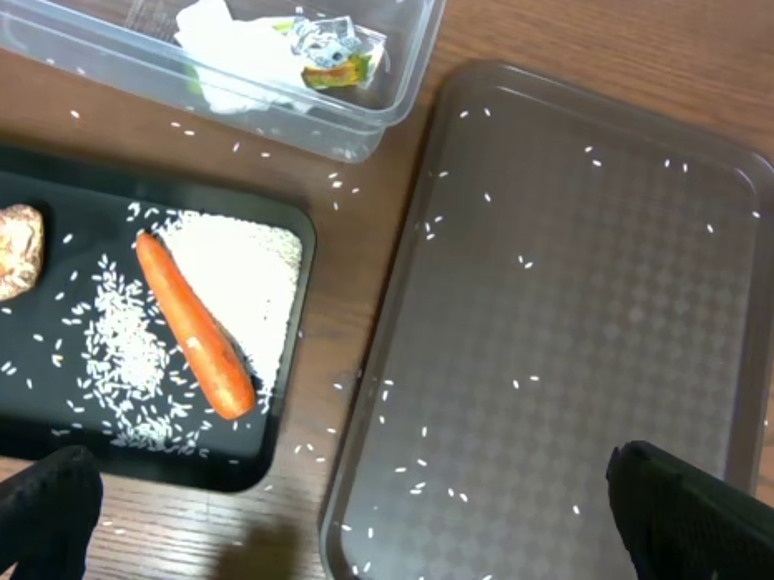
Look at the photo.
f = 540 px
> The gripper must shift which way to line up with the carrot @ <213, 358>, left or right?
Left.
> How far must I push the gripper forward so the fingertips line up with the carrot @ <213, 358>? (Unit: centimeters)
Around 22.0 cm.
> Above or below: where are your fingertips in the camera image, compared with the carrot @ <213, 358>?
Below.
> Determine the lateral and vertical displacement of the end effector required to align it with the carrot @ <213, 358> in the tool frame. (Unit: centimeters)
9.2 cm to the left; 12.5 cm down.
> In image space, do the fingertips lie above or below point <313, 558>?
Above.
